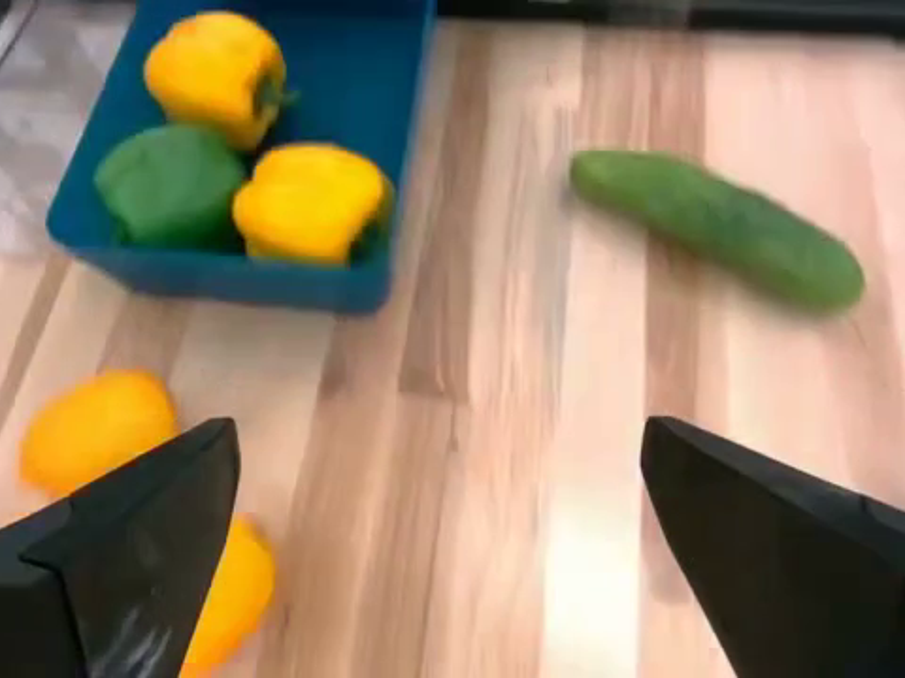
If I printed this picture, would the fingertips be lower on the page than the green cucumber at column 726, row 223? yes
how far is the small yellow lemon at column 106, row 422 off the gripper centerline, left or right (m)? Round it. left 0.14 m
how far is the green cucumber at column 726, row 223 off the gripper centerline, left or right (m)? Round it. right 0.17 m
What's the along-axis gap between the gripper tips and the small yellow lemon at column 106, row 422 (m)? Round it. approx. 0.16 m
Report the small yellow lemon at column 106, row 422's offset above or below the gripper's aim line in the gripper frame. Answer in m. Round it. down 0.08 m
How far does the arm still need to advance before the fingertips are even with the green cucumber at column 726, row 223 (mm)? approx. 230 mm
